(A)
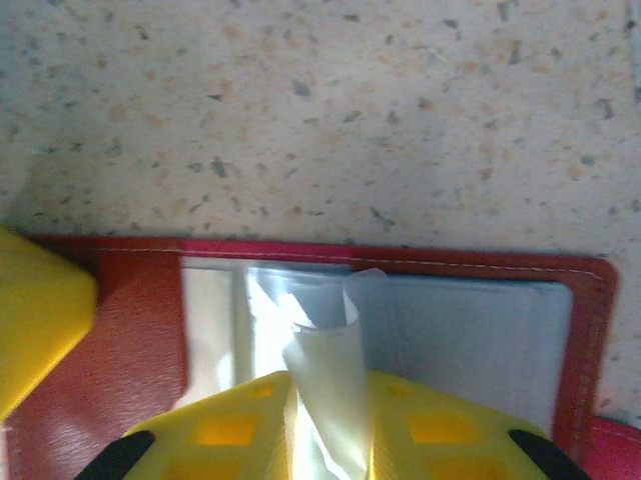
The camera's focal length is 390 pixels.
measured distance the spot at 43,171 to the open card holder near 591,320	140 mm
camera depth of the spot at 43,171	100 mm
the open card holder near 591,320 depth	91 mm
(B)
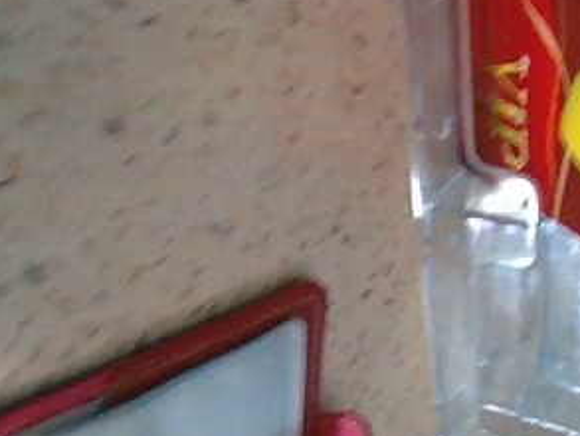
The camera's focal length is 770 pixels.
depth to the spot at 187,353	146 mm
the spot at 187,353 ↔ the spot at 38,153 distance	50 mm
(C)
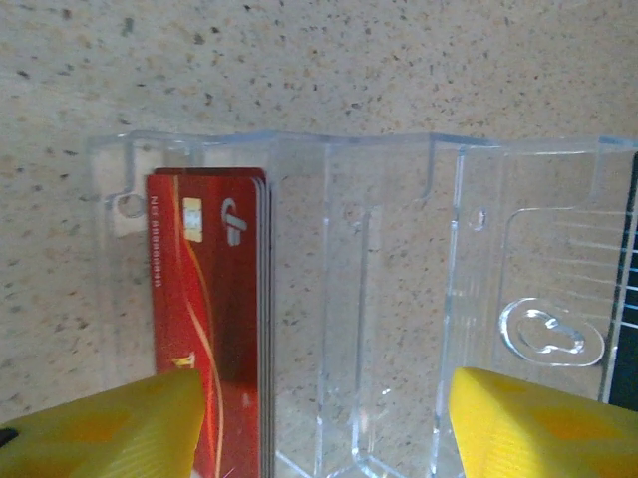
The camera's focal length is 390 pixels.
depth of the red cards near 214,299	96 mm
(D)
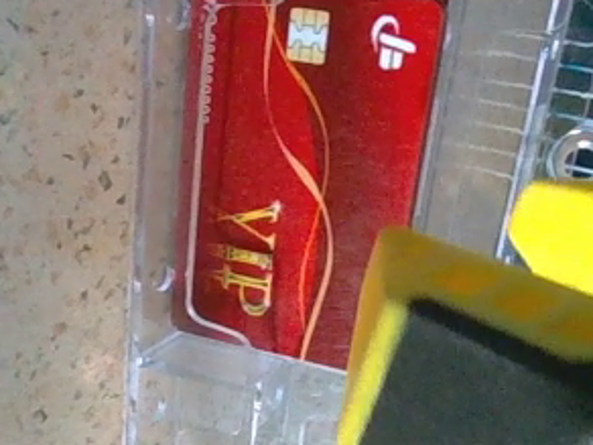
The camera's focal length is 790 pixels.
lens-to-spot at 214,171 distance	185 mm
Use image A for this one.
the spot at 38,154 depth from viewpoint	99 mm
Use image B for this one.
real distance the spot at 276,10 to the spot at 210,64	18 mm
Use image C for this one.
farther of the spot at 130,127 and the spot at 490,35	the spot at 490,35
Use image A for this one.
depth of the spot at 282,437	72 mm
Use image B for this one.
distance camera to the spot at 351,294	192 mm
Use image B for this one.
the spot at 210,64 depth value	137 mm
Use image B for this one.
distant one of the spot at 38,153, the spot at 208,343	the spot at 208,343
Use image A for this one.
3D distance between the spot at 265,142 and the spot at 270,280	33 mm
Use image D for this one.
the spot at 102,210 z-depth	169 mm
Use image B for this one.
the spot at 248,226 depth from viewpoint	156 mm
